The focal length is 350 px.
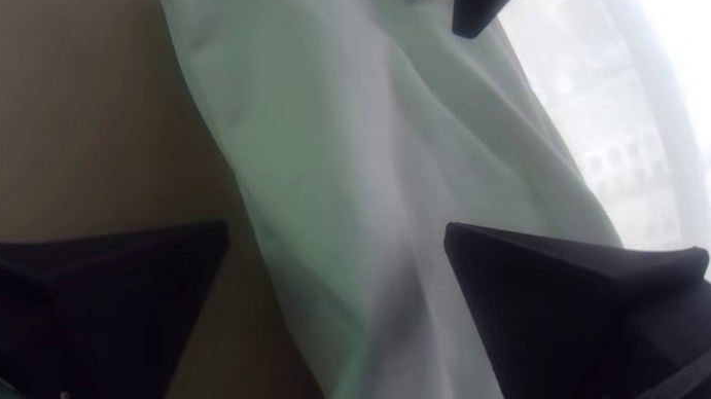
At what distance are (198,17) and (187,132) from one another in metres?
0.05

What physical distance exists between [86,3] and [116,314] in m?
0.14

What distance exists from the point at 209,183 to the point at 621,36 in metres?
0.54

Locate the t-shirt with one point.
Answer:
[308,111]

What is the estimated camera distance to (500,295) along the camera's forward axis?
78mm

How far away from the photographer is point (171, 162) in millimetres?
121

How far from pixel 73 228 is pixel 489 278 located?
13.1cm

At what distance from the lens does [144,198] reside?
113 millimetres

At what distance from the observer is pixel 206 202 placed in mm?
128

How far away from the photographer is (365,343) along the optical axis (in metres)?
0.12

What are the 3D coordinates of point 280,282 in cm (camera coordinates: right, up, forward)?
(-2.7, -3.1, 12.4)

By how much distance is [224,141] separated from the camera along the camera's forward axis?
0.12 meters

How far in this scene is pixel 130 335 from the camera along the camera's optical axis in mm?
59

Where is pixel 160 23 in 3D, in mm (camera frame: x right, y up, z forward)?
(-84, 72, 120)

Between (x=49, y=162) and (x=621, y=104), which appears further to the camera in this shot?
(x=621, y=104)

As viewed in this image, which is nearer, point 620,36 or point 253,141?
point 253,141

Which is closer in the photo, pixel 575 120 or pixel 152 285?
pixel 152 285

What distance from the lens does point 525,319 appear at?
68mm
